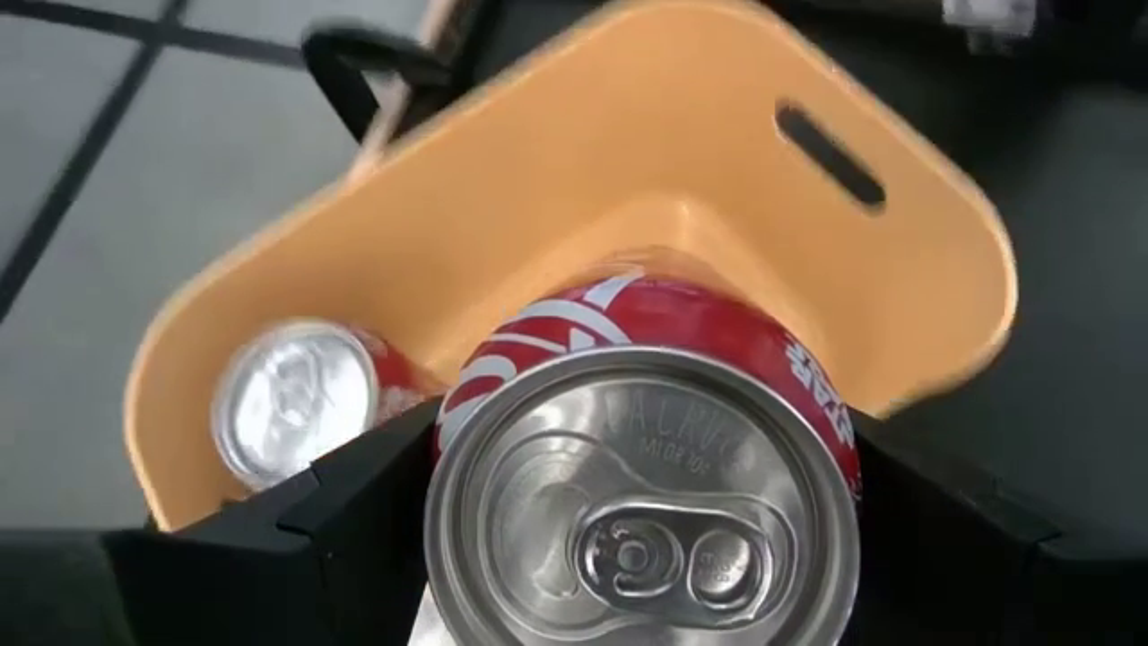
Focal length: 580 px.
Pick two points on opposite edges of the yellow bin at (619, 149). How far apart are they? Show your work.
Real size ≈ 27.5 cm
Edge pixels: (169, 302), (961, 175)
Apparent size = √((961 - 169)² + (302 - 175)²) = 802 px
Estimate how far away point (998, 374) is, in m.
0.284
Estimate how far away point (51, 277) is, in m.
1.269
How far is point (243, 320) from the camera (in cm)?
21.3
